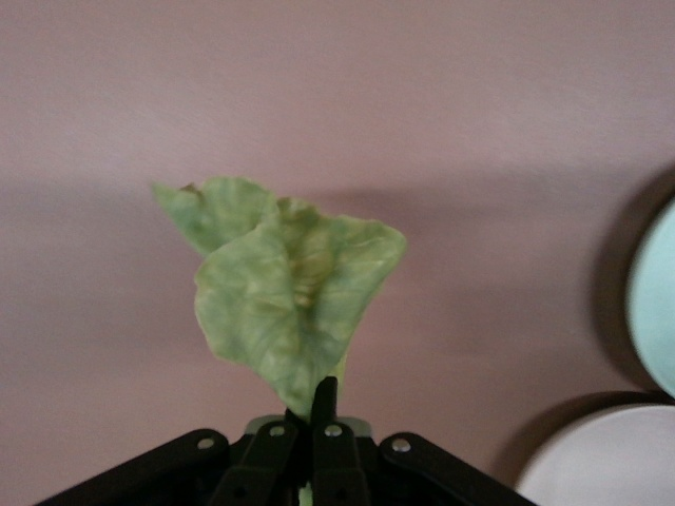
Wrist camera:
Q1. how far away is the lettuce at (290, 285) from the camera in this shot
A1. Approximately 5.4 inches.

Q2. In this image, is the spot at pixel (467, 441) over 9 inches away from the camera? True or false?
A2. True.

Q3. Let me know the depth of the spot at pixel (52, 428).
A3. 12.8 inches from the camera.

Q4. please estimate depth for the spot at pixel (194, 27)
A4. About 10.3 inches.

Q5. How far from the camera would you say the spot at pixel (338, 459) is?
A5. Its depth is about 3.9 inches.

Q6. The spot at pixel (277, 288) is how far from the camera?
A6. 5.3 inches or so.

